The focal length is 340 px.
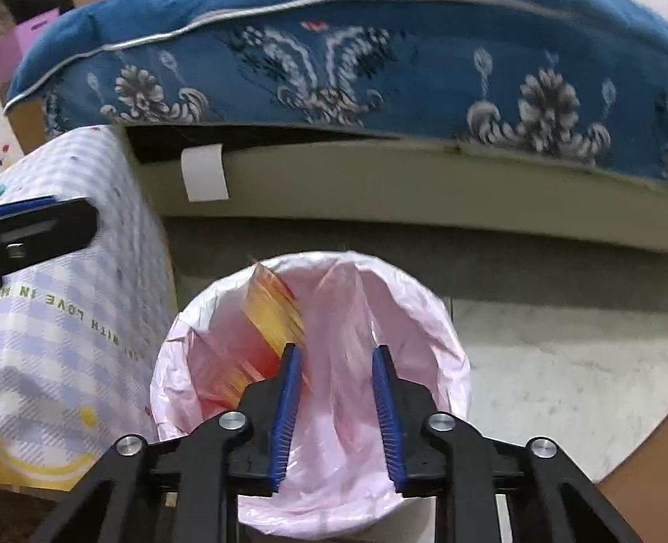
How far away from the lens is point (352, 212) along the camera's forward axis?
59.0cm

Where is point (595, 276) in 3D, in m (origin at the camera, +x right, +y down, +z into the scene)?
(0.614, 0.012, 0.634)

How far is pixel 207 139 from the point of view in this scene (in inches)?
19.90

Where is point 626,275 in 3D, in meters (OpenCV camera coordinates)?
(0.726, 0.010, 0.625)

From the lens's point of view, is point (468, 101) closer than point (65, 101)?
Yes

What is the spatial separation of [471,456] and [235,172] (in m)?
0.561

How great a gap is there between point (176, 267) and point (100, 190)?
0.440m

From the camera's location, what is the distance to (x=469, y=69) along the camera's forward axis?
340 mm

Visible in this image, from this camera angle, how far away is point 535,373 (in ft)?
1.682

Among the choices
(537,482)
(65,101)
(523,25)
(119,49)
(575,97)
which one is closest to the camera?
(537,482)

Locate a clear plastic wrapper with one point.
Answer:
(348, 305)

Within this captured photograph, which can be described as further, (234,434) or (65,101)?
(65,101)

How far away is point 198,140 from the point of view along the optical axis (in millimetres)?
508

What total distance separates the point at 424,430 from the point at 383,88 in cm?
41.0

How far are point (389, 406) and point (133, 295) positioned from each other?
336 mm

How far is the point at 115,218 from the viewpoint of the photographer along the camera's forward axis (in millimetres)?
344

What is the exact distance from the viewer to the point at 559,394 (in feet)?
1.574

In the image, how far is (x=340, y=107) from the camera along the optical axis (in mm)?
414
